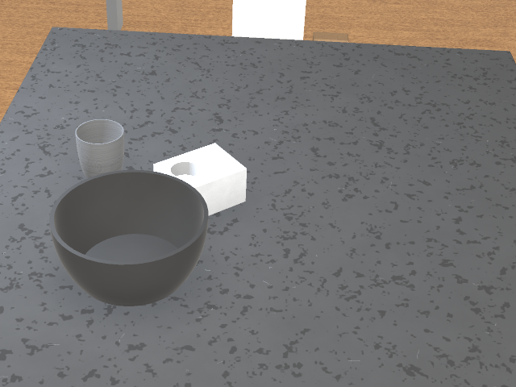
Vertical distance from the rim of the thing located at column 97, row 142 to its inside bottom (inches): 1.9 inches
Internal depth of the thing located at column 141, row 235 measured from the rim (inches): 2.6 inches
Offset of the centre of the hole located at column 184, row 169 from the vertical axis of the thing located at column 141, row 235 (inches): 4.9 inches
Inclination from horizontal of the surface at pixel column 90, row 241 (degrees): 60 deg
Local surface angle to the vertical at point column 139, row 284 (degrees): 11 deg
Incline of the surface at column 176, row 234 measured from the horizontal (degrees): 63 deg
